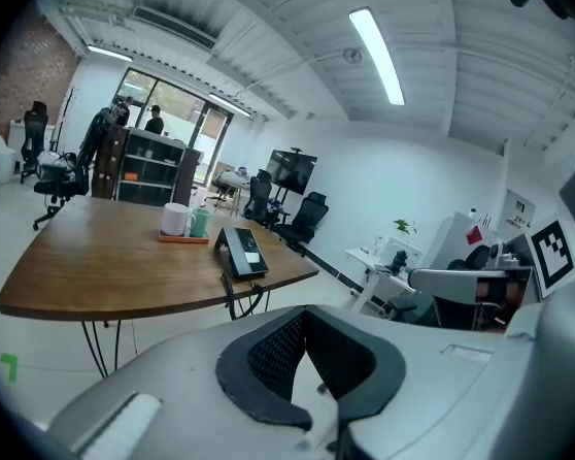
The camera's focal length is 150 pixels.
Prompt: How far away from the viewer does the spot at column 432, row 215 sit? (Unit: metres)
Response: 1.421 m.

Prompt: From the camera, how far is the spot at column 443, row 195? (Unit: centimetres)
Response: 132.0 cm.

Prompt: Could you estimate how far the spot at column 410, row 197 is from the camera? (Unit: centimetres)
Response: 160.6 cm.

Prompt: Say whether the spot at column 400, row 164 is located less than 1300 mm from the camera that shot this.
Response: No.

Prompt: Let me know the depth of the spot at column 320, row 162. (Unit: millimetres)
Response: 2576 mm.

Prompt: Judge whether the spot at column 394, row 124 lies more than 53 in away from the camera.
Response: Yes.

